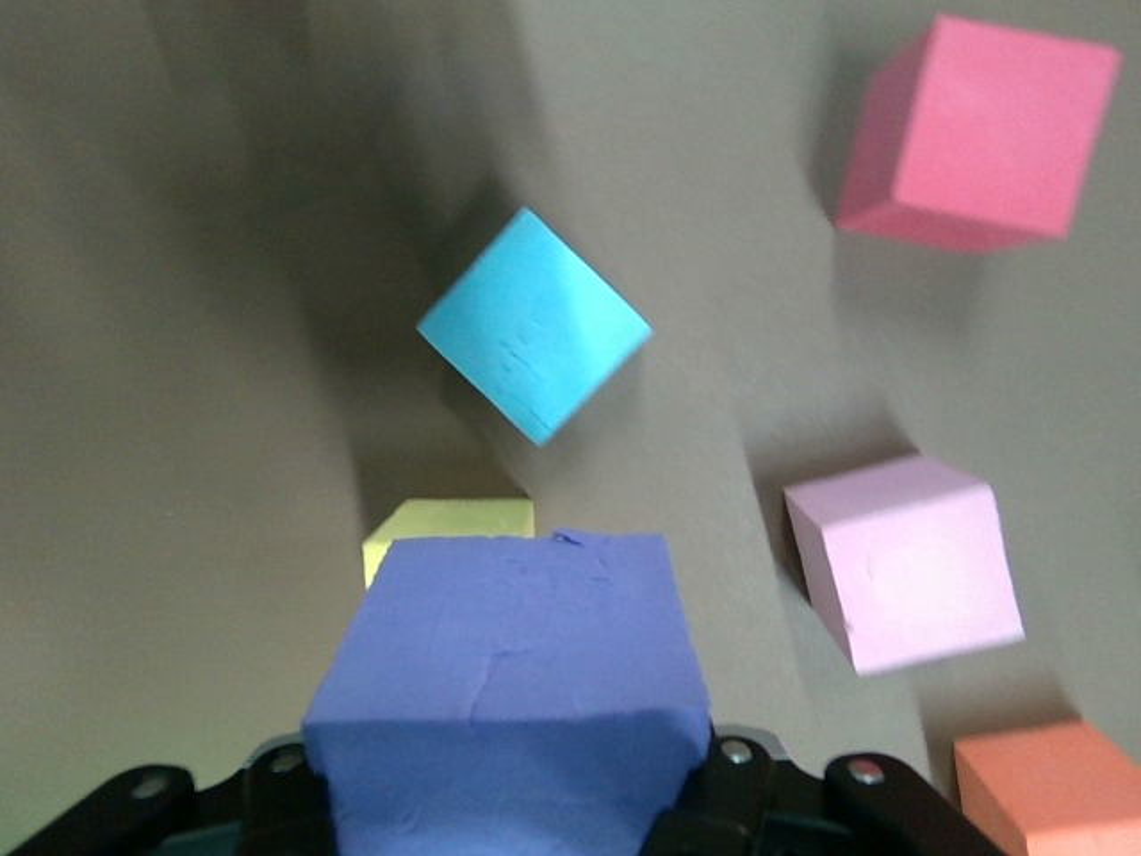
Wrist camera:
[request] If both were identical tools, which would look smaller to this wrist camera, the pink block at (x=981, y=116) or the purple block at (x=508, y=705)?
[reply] the pink block
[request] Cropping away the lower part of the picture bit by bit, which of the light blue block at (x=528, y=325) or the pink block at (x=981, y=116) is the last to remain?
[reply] the pink block
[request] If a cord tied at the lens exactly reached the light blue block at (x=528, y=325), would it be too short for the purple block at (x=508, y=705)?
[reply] no
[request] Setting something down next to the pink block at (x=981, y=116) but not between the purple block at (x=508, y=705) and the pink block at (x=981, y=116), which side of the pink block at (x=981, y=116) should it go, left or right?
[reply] right
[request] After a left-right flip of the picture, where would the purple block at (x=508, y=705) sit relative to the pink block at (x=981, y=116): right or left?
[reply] right
